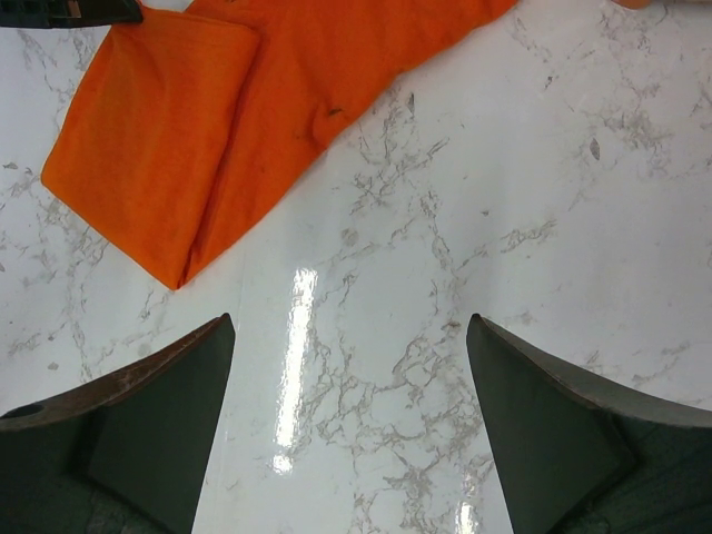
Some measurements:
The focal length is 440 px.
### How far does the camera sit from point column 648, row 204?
276 mm

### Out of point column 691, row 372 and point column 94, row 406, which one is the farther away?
point column 691, row 372

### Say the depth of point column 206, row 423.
123 mm

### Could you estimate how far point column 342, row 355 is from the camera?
318 mm

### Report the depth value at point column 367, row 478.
312 mm

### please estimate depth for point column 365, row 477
312 mm

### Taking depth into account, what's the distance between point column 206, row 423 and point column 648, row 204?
290 mm

